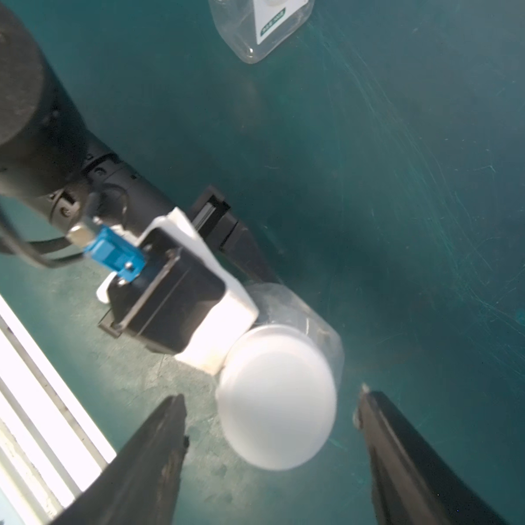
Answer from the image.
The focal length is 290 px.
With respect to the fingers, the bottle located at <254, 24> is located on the left.
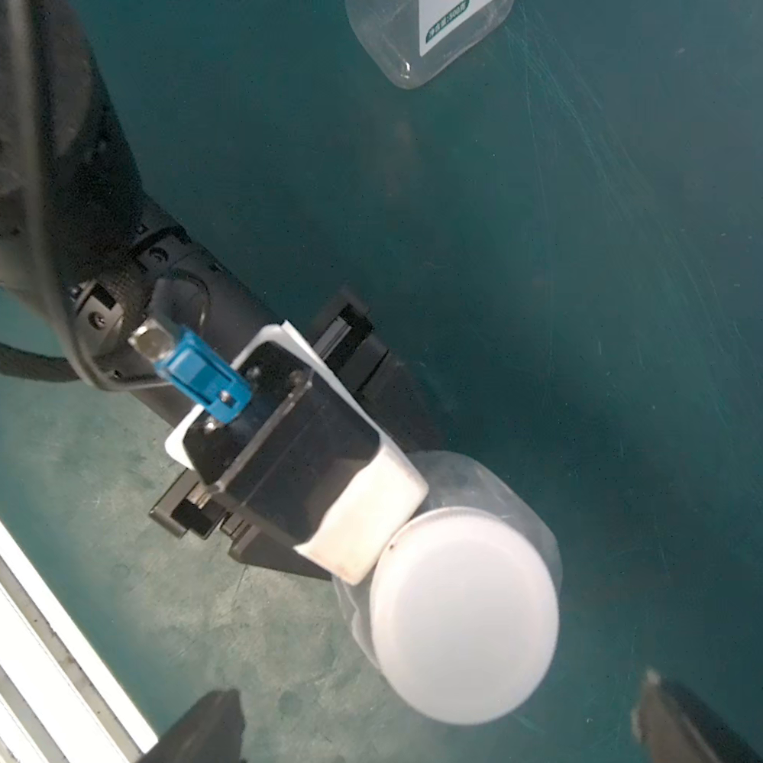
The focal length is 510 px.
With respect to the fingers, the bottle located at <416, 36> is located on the left.
